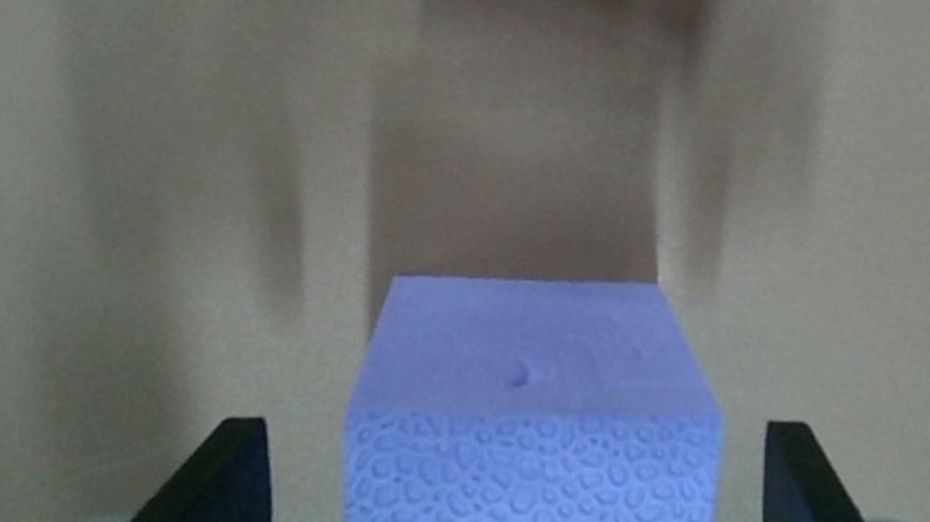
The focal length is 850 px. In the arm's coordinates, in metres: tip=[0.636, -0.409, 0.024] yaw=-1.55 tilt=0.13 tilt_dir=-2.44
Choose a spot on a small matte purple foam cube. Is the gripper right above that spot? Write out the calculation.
Small matte purple foam cube: at (535, 423)
Spot straight below the gripper: (516, 469)
Gap right in the picture ≈ 0.004 m
Gap up in the picture ≈ 0.025 m
Picture right, in the arm's axes = (cos(yaw), sin(yaw)) = (cos(-1.55), sin(-1.55)) = (0.021, -1.000)
Picture up, in the arm's axes = (-sin(yaw), cos(yaw)) = (1.000, 0.021)
Move = gap right * picture right + gap up * picture up = 0.004 * (0.021, -1.000) + 0.025 * (1.000, 0.021) = (0.025, -0.003) m
Goal = tip + move = (0.636, -0.409) + (0.025, -0.003) = (0.661, -0.412) m
Distance to move = sqrt(0.025^2 + (-0.003)^2) = 0.025 m
Lined up (within 0.02 m)? 0.025 >= 0.02, so no
